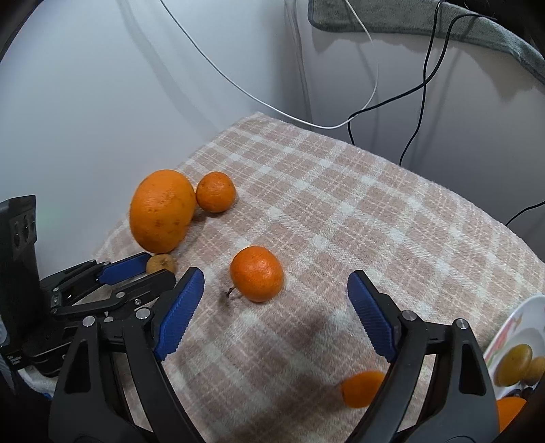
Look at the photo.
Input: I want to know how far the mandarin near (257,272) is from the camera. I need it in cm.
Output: 12.3
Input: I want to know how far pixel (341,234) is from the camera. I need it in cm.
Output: 15.8
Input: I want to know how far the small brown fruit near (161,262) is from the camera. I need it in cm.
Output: 15.8
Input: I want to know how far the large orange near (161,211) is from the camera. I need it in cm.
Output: 14.4
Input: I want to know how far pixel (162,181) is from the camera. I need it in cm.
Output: 15.2
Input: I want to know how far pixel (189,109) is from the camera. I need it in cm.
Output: 24.1
